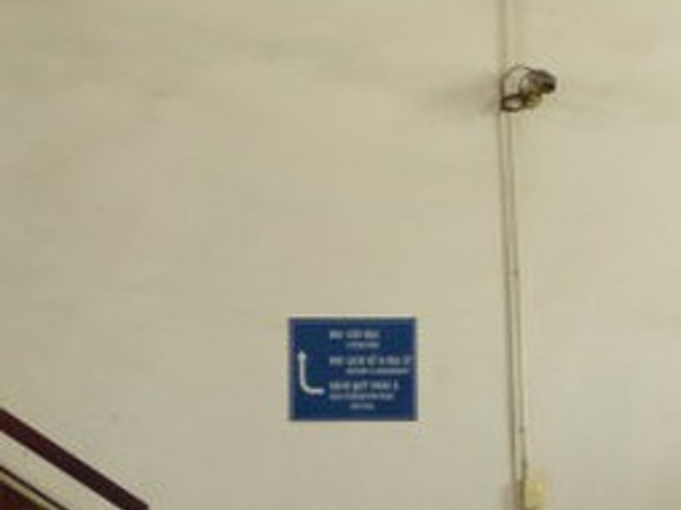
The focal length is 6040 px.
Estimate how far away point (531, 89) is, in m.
23.440
